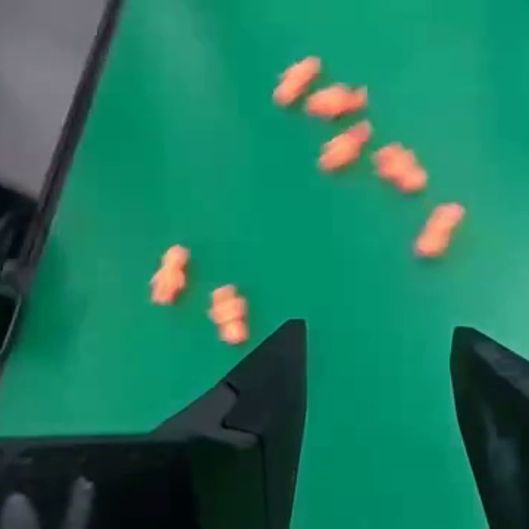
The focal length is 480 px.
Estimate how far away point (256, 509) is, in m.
0.066
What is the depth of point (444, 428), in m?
0.263
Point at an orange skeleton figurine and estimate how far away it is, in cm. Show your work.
Pixel: (300, 72)
Edges: (275, 100), (318, 57)
Size in the image = sqrt((318 - 275)^2 + (100 - 57)^2) = 61 px
Actual size: about 4.4 cm
Depth = focal length * actual size / size in the image = 480 * 4.4 / 61 = 34.6 cm
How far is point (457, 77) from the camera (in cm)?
33.4
